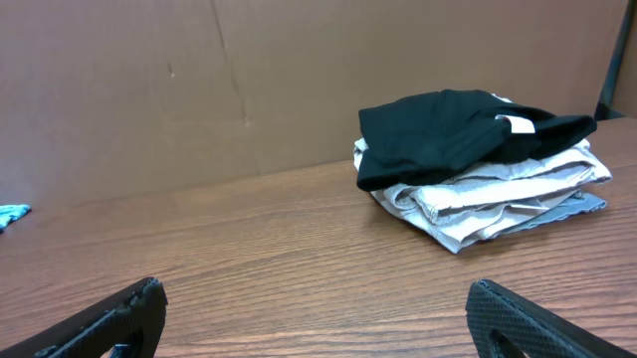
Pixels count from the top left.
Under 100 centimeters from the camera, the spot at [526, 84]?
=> Yes
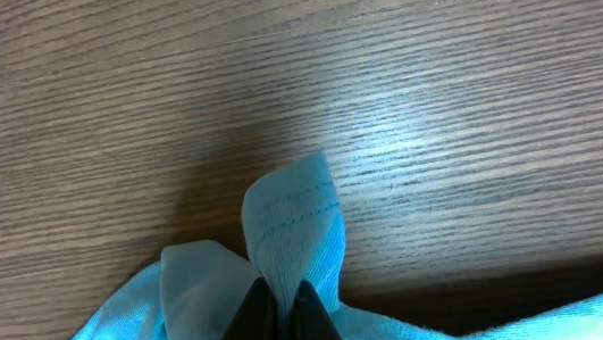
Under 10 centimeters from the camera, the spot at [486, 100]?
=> No
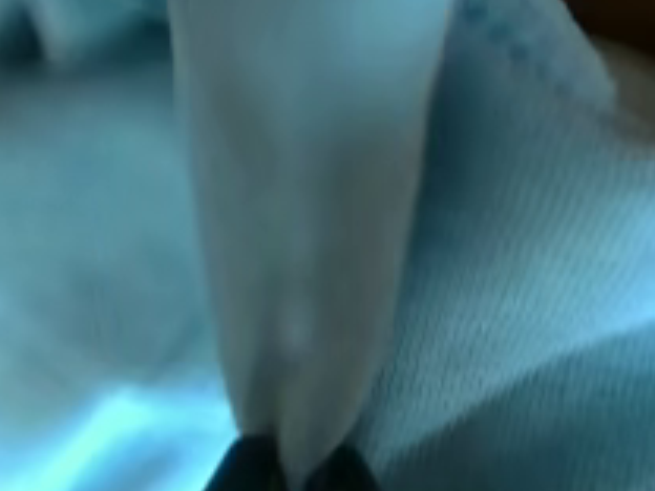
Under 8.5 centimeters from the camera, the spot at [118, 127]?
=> No
